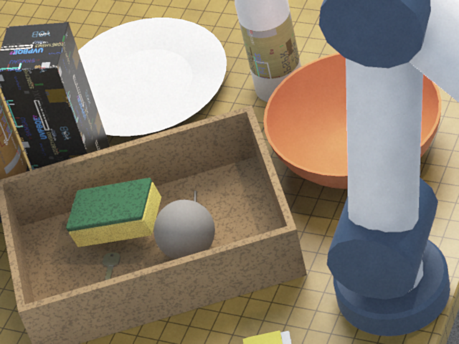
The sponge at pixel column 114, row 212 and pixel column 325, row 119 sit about 1 foot from each other.
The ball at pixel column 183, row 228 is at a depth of 6 feet.
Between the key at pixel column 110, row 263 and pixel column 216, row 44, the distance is 1 foot.
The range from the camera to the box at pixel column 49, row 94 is 6 feet.
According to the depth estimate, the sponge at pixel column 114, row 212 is 6 feet from the camera.
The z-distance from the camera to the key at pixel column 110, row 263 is 6 feet.
